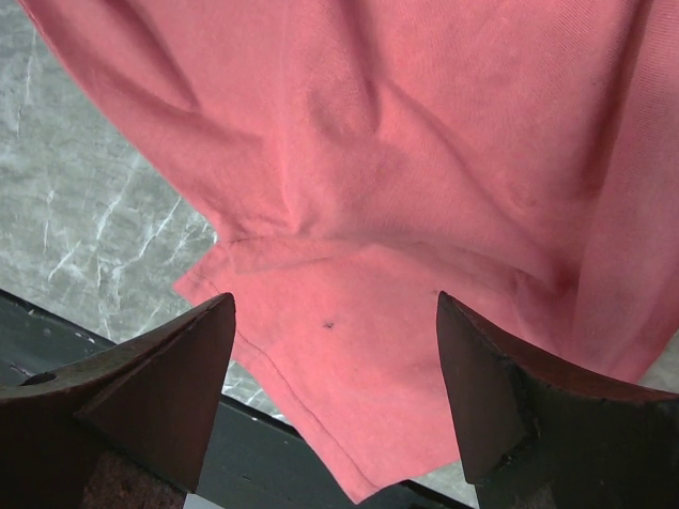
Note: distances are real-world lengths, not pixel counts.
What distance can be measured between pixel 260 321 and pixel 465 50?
17.5 centimetres

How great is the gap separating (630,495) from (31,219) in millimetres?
323

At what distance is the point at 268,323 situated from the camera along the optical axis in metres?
0.246

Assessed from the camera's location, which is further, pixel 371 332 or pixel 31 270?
pixel 31 270

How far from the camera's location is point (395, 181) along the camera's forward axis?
0.180 meters

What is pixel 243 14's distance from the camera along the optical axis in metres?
0.173

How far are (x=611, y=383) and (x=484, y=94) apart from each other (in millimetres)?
123

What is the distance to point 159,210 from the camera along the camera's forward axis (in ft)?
0.769

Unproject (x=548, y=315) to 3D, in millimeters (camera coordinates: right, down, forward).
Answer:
(96, 28, 191)

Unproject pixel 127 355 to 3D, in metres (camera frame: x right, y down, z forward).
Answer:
(-0.046, 0.022, 0.091)

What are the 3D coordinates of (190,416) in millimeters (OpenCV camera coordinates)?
(-38, 42, 109)

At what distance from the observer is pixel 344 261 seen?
0.698 ft

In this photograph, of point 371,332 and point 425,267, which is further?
point 371,332

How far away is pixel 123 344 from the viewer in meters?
0.099

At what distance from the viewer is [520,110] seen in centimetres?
15.9

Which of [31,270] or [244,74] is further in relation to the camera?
[31,270]

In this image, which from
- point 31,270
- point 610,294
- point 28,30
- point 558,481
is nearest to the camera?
point 558,481

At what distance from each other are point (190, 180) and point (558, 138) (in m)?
0.172

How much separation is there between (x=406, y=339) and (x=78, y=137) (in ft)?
0.684

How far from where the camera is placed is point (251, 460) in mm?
307

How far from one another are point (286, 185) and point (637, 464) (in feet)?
0.552

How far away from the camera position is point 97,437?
0.071m

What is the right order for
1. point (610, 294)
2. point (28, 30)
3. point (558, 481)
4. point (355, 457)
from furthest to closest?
point (355, 457), point (28, 30), point (610, 294), point (558, 481)
